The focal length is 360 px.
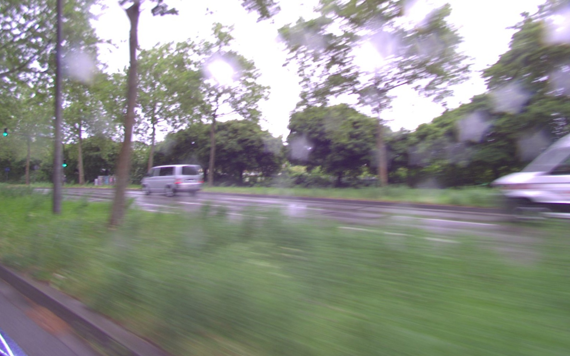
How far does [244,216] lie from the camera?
11.4 metres

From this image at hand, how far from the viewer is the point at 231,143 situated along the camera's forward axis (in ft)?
108

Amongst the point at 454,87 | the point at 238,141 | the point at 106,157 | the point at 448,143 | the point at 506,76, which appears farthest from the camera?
the point at 106,157

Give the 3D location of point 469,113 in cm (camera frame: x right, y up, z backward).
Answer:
(1113, 379, -2140)

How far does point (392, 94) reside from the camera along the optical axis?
18.6m

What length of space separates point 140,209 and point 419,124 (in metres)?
20.4

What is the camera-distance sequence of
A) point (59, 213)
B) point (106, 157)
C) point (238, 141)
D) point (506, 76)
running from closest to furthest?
point (59, 213), point (506, 76), point (238, 141), point (106, 157)

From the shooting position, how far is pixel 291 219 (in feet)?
95.3

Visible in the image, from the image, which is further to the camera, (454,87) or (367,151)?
(367,151)

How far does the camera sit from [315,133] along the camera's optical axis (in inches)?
1045

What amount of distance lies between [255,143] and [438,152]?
53.1 ft

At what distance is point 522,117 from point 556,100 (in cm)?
162

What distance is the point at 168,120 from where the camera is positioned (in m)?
30.5

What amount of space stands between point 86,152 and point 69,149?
265 inches

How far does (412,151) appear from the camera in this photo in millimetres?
25256

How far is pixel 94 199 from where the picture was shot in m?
12.6

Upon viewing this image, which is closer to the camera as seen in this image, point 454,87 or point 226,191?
point 454,87

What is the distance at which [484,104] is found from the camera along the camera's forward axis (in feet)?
66.8

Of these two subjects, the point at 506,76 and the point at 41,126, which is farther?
the point at 41,126

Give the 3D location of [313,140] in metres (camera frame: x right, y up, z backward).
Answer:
(2.22, 2.85, -27.64)

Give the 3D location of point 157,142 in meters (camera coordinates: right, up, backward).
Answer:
(-13.48, 3.63, -37.86)

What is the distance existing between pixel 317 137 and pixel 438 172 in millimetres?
9647

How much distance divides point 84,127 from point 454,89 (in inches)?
1473
